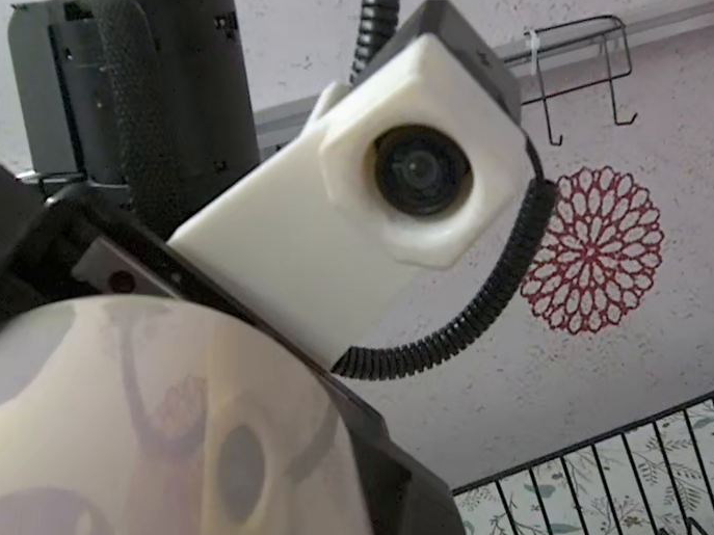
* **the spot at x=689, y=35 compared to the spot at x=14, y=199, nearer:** spot at x=14, y=199
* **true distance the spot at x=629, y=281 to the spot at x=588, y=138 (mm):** 157
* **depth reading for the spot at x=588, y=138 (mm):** 703
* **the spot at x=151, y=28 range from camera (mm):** 209
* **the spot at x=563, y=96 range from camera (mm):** 684
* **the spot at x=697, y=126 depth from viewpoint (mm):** 717
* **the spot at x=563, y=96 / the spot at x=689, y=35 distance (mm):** 143
